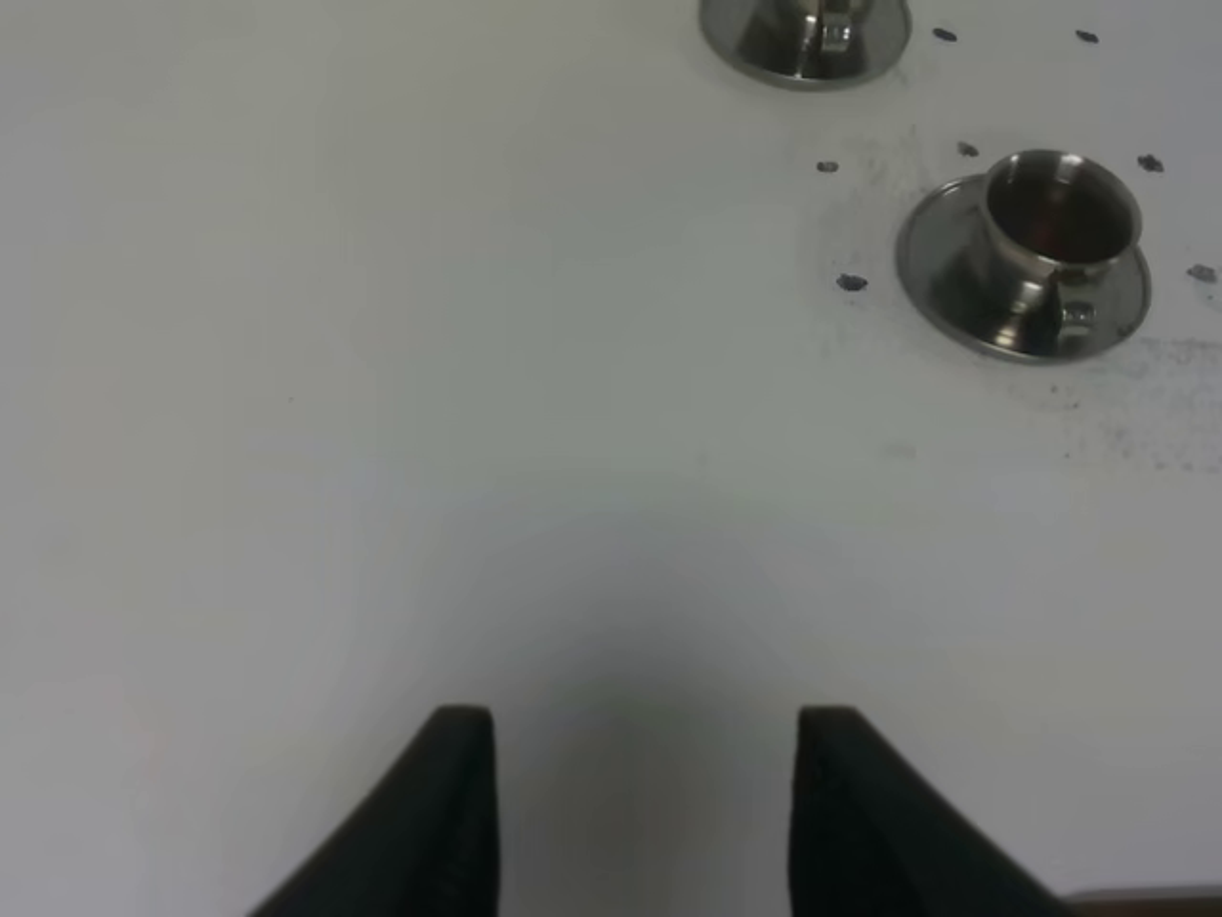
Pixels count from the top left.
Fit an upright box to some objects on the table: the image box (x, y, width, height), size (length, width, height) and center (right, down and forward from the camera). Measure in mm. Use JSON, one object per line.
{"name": "metal saucer", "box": [897, 176, 254, 189], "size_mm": [94, 69, 28], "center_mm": [154, -69, 439]}

